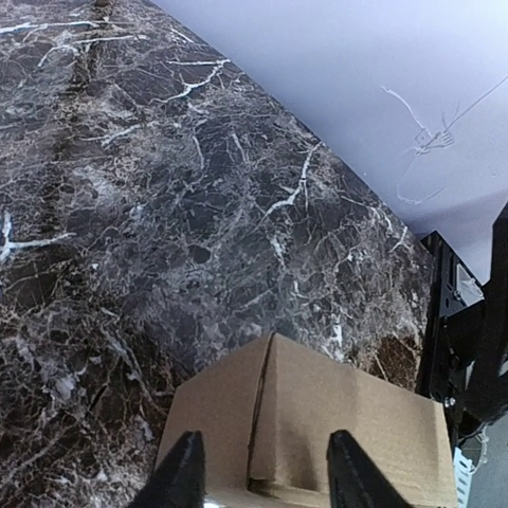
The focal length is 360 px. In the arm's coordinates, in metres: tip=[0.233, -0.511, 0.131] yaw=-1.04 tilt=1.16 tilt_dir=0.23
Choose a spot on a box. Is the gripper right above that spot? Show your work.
Box: pixel (266, 406)
Spot straight below the gripper: (240, 453)
Error right in the image: about 0.007 m
Error up in the image: about 0.016 m
Image right, in the arm's axes = (cos(yaw), sin(yaw)) = (cos(-1.04), sin(-1.04)) = (0.506, -0.862)
Image up, in the arm's axes = (-sin(yaw), cos(yaw)) = (0.862, 0.506)
Move = error right * image right + error up * image up = 0.007 * (0.506, -0.862) + 0.016 * (0.862, 0.506) = (0.017, 0.002) m
Target = tip + move = (0.233, -0.511) + (0.017, 0.002) = (0.250, -0.509) m
Distance to move = sqrt(0.017^2 + 0.002^2) = 0.017 m
Lined up (within 0.02 m)? 0.017 < 0.02, so yes
